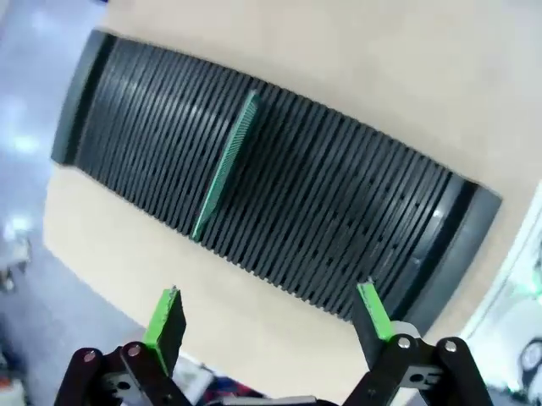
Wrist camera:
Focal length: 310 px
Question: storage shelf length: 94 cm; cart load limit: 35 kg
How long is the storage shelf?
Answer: 94 cm

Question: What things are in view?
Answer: A black slotted rack, a thin green board standing in it, a pale tabletop, and two black gripper fingers with bright green tips.

Question: I'd like the distance from the camera to point (521, 118). Report lengths in cm. Roughly is fine.
Answer: Point (521, 118) sits about 23 cm away.

Question: So is the rack at (339, 211) further from the camera than 10 cm, would you say? Return a boolean.
Answer: True

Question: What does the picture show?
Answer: A robot gripper is held over a black slotted rack with a single thin green board in it, on a pale table.

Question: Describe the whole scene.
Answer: A black rack with many narrow parallel slots lies at an angle on a pale tabletop, with one thin green board standing in a slot. Two black gripper fingers with bright green pads reach in from the bottom edge. A bluish-grey floor shows on the left, and some blurry clutter is visible at the lower right.

